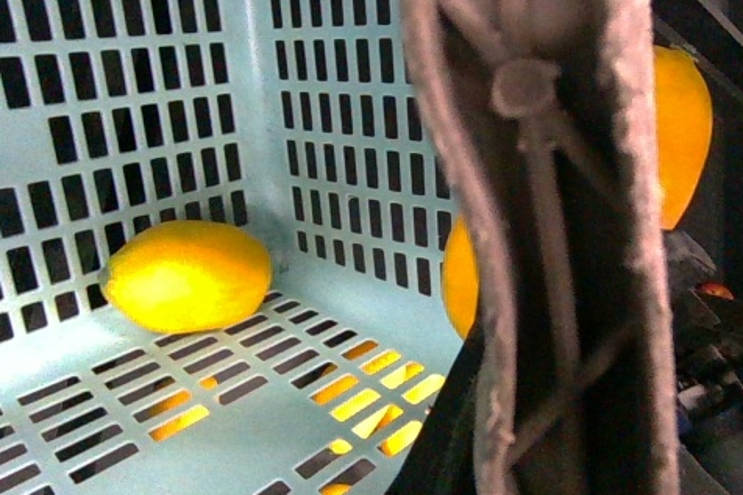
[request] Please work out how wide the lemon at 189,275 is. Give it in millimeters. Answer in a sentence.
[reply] The real width of the lemon at 189,275 is roughly 52 mm.
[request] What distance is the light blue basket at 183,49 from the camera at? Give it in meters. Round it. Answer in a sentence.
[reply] The z-distance from the camera to the light blue basket at 183,49 is 0.30 m.
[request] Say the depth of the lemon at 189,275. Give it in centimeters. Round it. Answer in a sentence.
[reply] In this image, the depth of the lemon at 189,275 is roughly 28 cm.
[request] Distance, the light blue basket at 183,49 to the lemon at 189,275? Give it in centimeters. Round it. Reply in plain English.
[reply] Straight-line distance, the light blue basket at 183,49 to the lemon at 189,275: 11 cm.
